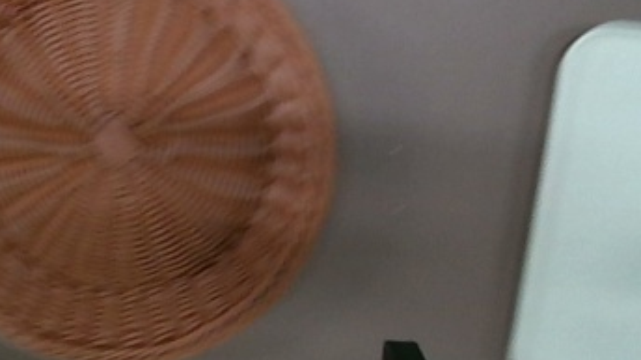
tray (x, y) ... (617, 222)
